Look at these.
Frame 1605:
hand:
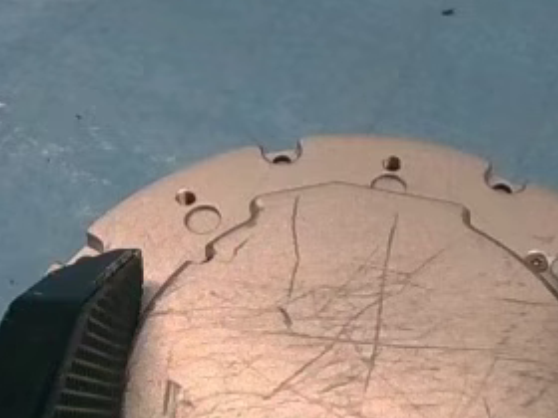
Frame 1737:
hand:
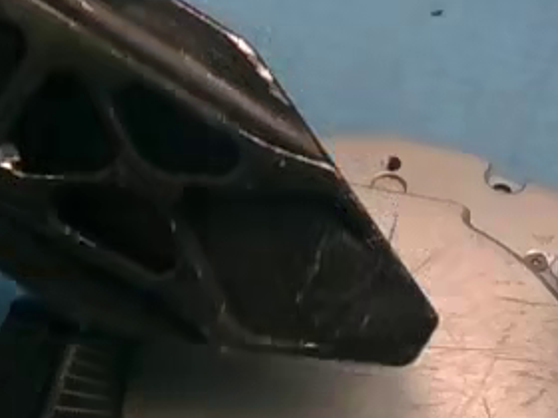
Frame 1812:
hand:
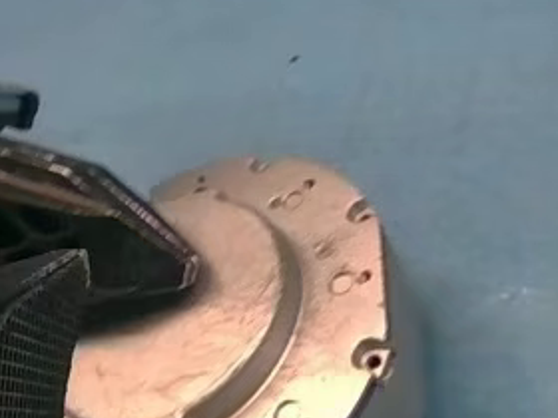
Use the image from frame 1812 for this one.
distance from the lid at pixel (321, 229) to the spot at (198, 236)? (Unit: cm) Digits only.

2.6

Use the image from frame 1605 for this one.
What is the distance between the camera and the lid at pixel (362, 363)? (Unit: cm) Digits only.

9.7

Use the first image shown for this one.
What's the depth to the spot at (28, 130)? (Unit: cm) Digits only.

17.6

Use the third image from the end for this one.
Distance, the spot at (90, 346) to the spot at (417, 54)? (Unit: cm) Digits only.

13.3

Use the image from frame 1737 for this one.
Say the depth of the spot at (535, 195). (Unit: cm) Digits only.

11.6

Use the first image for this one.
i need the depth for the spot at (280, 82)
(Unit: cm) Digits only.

18.4

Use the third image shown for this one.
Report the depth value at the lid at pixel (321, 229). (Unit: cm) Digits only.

16.7

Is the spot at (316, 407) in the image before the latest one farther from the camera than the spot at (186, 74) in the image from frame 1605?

no

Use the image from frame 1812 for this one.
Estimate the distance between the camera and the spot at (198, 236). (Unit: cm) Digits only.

16.5

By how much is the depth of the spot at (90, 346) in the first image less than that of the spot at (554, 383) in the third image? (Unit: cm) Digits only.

9.8

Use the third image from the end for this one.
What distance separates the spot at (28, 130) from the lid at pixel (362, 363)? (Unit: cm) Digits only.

11.0

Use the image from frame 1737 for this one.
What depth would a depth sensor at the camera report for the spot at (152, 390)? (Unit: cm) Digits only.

8.9

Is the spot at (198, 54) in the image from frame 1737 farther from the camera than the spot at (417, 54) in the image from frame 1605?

no

